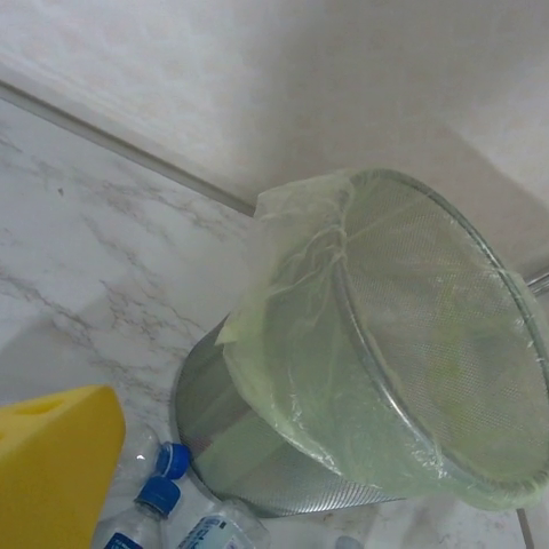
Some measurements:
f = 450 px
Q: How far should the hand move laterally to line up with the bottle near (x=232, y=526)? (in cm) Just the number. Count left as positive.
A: 9.5
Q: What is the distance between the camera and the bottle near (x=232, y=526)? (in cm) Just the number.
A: 37.3
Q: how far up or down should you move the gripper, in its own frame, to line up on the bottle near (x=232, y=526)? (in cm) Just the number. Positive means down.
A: 29.7
